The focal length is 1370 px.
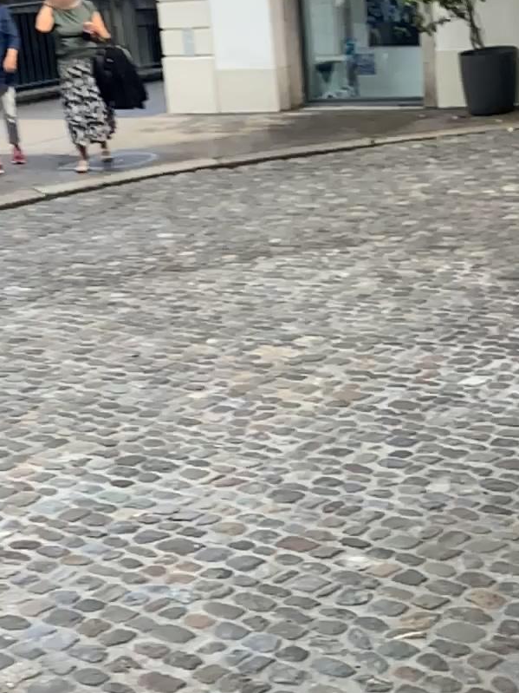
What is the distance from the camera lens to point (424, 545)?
3.72 meters

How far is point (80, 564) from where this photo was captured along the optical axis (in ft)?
12.8

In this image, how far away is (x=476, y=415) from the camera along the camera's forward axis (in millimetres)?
4752

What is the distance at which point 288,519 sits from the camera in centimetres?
403

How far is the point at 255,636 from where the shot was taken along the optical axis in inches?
131
